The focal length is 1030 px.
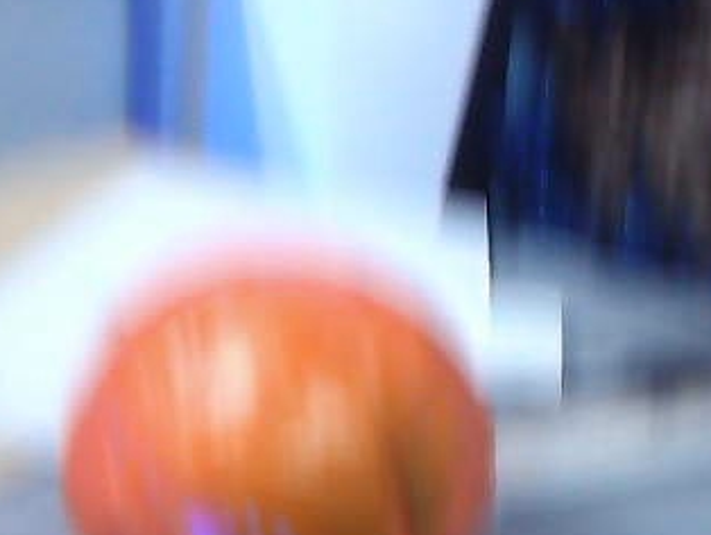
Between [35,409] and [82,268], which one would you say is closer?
[35,409]

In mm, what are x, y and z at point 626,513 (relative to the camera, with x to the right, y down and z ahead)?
(66, 60, 247)

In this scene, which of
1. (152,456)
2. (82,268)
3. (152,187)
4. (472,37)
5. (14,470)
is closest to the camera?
(152,456)

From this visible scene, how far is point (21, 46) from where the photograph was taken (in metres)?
0.669

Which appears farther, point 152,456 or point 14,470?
point 14,470

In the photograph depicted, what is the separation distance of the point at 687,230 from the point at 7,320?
0.363 m

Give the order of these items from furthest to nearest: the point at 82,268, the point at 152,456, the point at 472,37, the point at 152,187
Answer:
the point at 472,37 > the point at 152,187 > the point at 82,268 > the point at 152,456

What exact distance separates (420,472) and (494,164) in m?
0.435

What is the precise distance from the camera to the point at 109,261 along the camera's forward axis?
0.352 metres

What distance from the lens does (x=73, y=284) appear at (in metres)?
0.331

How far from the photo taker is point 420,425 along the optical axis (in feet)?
0.531

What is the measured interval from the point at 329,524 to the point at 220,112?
719 millimetres

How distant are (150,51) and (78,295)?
1.577 feet

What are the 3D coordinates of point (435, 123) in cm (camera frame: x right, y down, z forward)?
(5.9, -10.6, 76.2)

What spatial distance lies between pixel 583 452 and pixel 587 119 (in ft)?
1.111

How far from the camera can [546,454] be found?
26.0cm

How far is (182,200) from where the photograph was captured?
41.5 centimetres

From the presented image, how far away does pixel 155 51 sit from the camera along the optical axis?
2.528ft

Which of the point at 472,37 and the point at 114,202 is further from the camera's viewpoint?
the point at 472,37

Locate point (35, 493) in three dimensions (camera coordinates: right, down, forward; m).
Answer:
(-0.072, 0.051, 0.232)

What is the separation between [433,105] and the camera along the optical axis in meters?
0.758

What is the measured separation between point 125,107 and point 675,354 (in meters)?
0.555

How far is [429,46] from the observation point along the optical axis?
2.443ft
